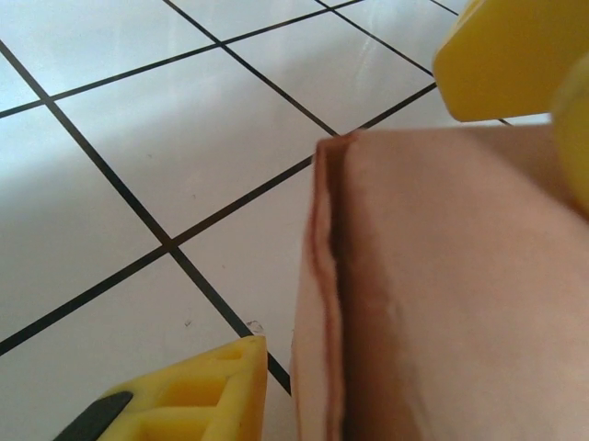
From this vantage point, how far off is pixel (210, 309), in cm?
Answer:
12.5 centimetres from the camera.
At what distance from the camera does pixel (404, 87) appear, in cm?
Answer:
22.3 centimetres from the camera.
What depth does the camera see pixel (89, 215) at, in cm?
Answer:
13.8 centimetres from the camera.
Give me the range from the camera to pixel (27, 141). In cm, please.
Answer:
15.3 centimetres or so.
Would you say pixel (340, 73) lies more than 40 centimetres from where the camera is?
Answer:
No
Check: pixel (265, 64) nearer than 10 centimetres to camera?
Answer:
No
